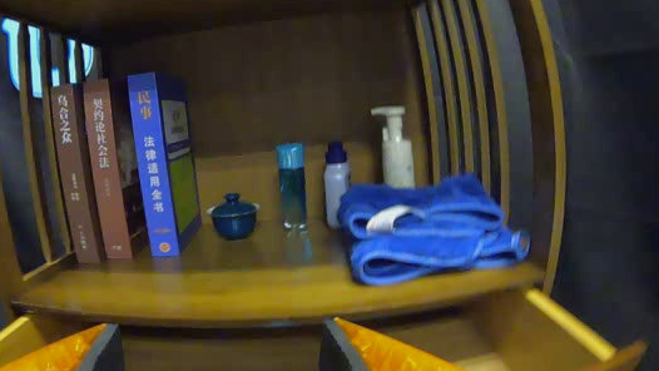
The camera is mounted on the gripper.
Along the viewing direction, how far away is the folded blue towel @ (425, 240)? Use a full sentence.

The range from the camera to the folded blue towel @ (425, 240) is 14.9 inches.

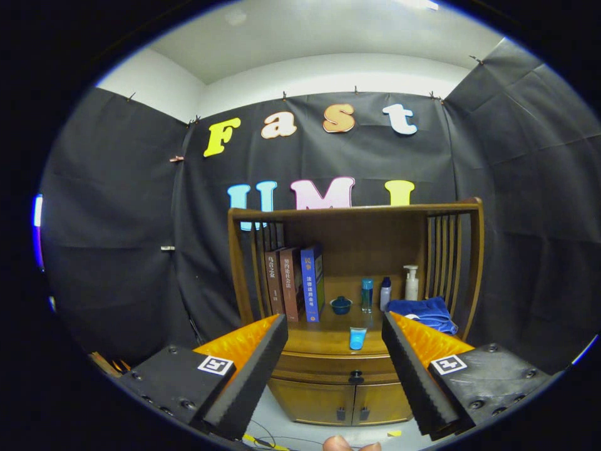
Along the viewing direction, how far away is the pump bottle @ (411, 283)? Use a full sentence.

The range from the camera to the pump bottle @ (411, 283) is 22.2 inches.

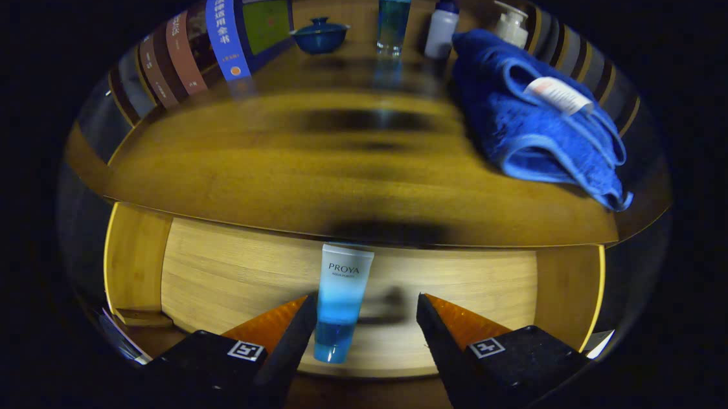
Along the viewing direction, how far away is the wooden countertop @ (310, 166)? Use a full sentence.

The range from the camera to the wooden countertop @ (310, 166) is 4.1 inches.

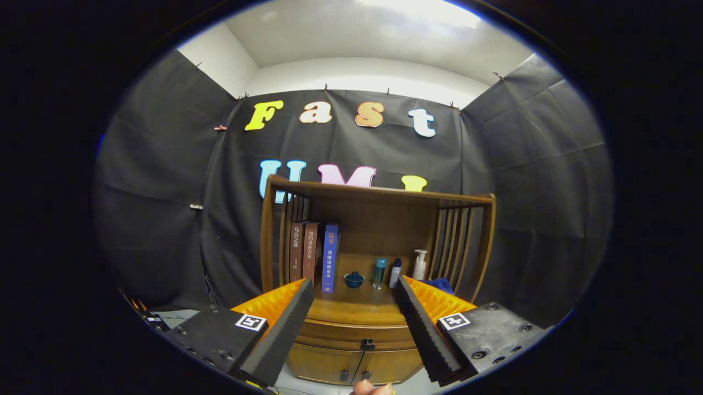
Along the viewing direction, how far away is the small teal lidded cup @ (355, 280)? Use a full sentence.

The range from the camera to the small teal lidded cup @ (355, 280) is 23.0 inches.

